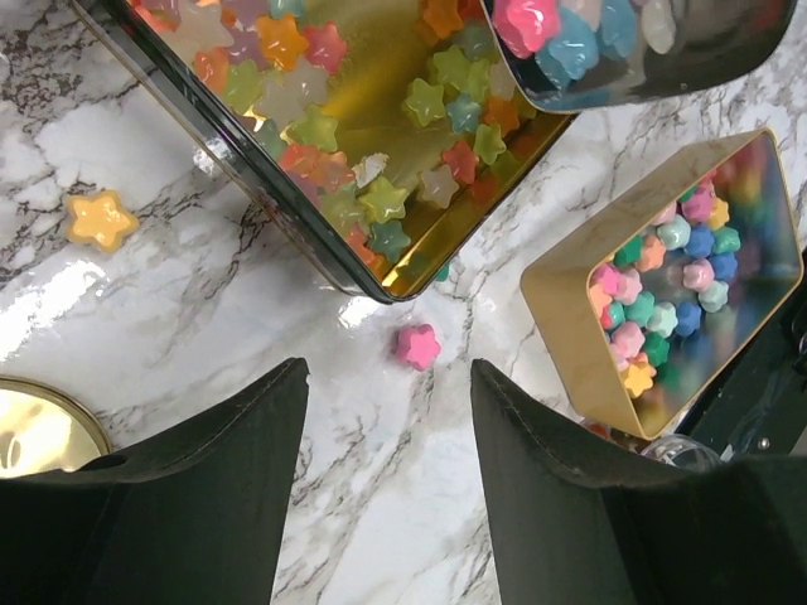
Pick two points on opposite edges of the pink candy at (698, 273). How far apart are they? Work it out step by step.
Physical size ≈ 2.2 cm
Edge pixels: (698, 260), (698, 291)
Size in pixels = 291 - 260 = 31 px
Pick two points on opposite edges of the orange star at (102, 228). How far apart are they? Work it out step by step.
Physical size ≈ 2.2 cm
Edge pixels: (101, 192), (104, 251)
Size in pixels = √((104 - 101)² + (251 - 192)²) = 59 px
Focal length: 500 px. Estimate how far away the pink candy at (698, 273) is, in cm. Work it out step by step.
Distance from the camera = focal length · physical size / size in pixels = 500 · 2.2 / 31 = 35.5 cm
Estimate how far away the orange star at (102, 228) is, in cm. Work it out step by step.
Distance from the camera = focal length · physical size / size in pixels = 500 · 2.2 / 59 = 18.6 cm
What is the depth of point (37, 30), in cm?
17.9
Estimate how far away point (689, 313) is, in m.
0.338
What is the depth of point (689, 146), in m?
0.343
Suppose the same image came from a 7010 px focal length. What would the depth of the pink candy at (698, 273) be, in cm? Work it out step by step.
Distance from the camera = focal length · physical size / size in pixels = 7010 · 2.2 / 31 = 497.5 cm
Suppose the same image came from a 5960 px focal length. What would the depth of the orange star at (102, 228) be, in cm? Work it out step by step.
Distance from the camera = focal length · physical size / size in pixels = 5960 · 2.2 / 59 = 222.2 cm
